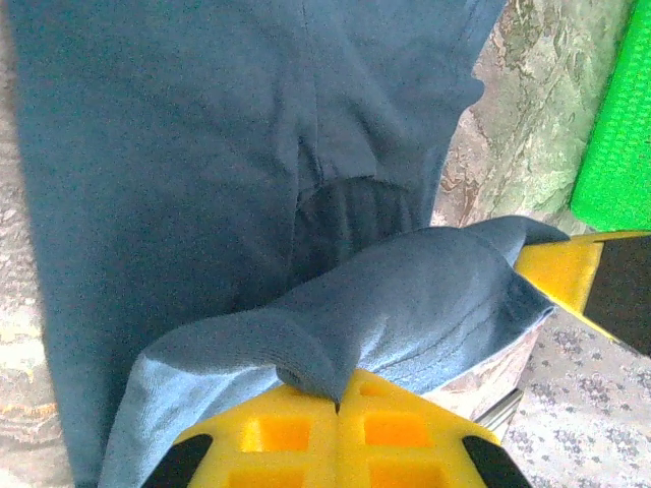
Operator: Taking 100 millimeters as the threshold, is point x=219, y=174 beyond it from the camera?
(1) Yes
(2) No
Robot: 1
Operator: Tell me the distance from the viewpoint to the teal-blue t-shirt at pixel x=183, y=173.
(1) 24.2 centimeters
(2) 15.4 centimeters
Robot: 2
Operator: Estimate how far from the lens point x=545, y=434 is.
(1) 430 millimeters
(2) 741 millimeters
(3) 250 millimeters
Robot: 2
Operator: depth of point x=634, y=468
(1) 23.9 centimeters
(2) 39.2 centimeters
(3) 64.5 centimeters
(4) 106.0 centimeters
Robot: 3
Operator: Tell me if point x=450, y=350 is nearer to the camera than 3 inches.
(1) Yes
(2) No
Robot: 2
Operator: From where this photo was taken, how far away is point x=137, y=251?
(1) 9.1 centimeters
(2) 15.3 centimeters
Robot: 2
